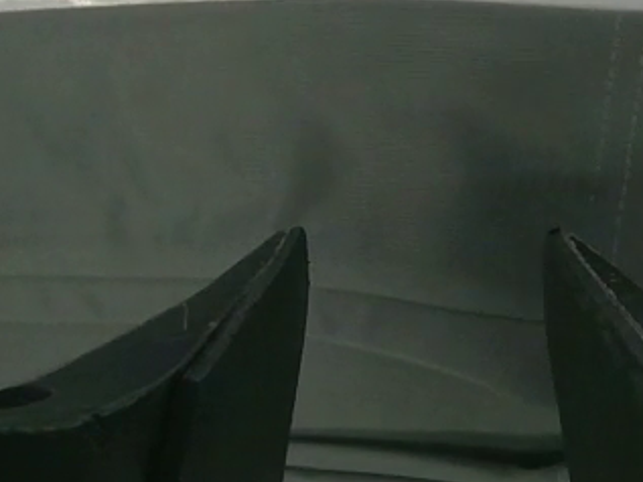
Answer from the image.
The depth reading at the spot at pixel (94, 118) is 225mm.
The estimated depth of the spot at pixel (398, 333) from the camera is 204mm.
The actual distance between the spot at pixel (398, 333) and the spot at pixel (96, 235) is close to 93mm.
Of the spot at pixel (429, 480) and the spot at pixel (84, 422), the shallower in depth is the spot at pixel (84, 422).
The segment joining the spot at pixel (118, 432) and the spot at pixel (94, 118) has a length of 173mm.
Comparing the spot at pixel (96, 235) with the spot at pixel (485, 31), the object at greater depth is the spot at pixel (96, 235).
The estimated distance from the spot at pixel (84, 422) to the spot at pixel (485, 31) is 133mm.
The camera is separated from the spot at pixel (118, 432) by 65mm.
